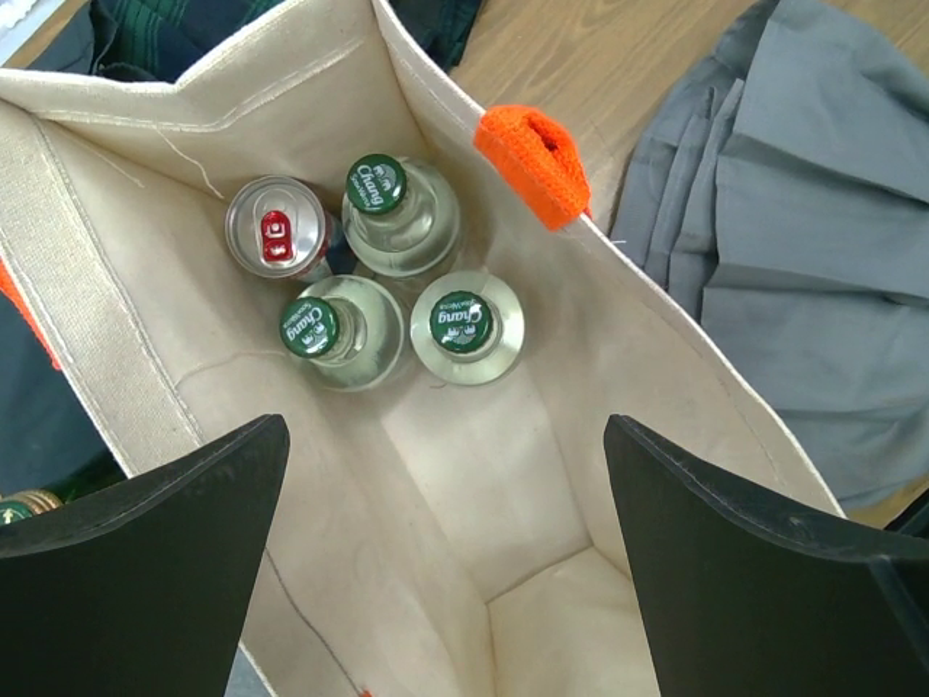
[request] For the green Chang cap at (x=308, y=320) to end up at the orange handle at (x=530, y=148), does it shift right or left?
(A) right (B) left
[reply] A
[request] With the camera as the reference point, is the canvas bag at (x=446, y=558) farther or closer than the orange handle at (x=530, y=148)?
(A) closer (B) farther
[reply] B
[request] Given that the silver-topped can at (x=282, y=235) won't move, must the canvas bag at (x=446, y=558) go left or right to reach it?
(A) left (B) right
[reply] A
